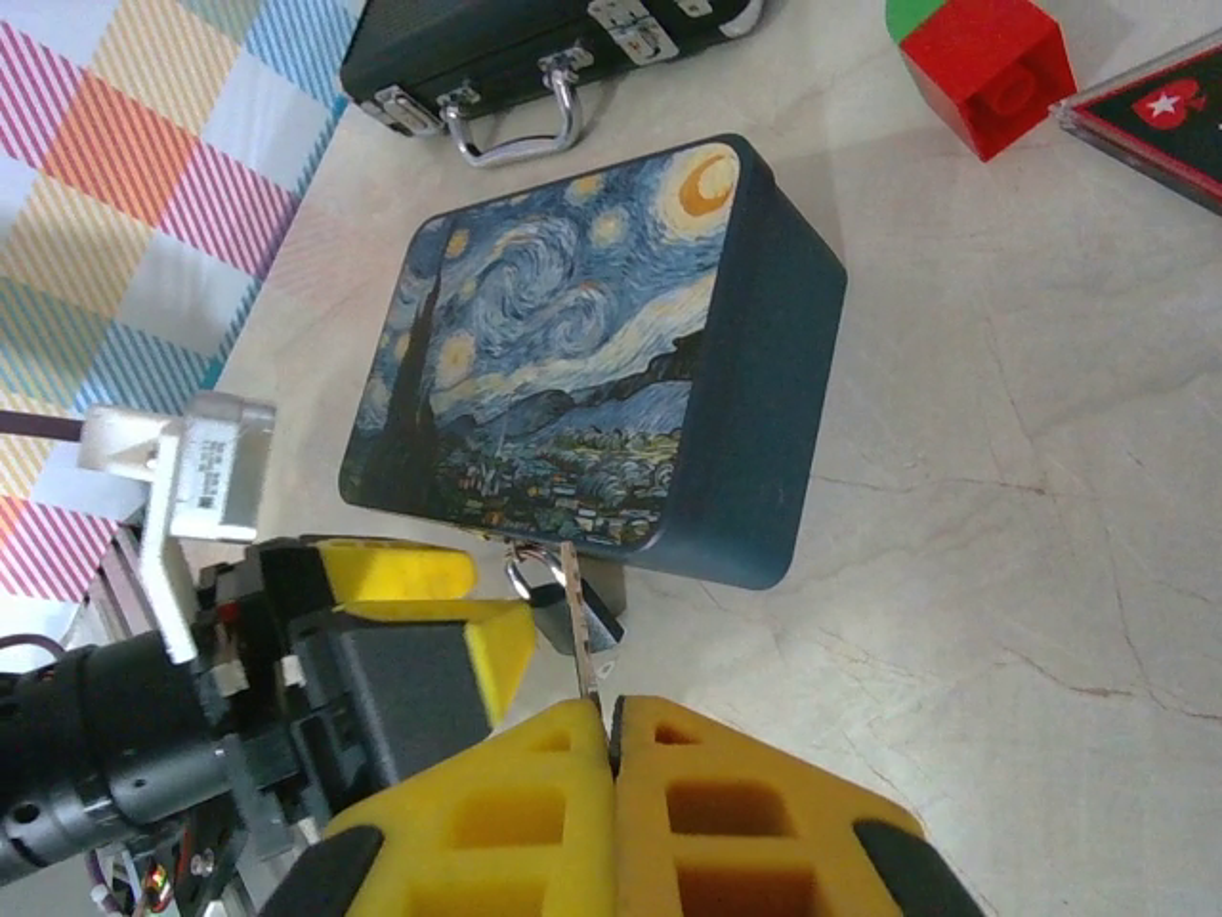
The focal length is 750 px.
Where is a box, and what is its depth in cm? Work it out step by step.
Location: (600, 371)
Opposite edges: (560, 542), (641, 158)
Span in the image = √((641 − 560)² + (542 − 158)²) = 392 px
Physical span ≈ 12.6 cm
Distance = focal length × physical span / span in the image = 750 × 12.6 / 392 = 24.1 cm
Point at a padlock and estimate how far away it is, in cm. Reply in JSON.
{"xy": [548, 600], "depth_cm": 27.6}
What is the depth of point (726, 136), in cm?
22.3
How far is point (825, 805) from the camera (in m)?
0.065
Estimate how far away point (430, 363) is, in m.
0.289
